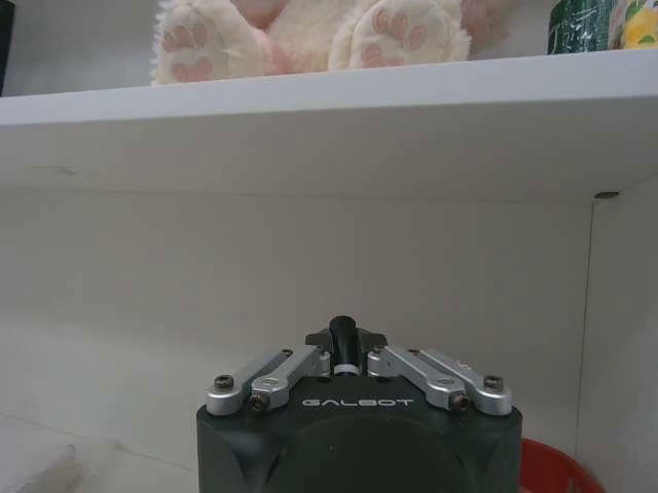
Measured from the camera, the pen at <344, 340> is 20cm away.
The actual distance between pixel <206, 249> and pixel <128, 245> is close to 12cm.
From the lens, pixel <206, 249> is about 47cm away.
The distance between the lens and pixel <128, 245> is 51cm.
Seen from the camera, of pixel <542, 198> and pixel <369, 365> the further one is pixel <542, 198>.
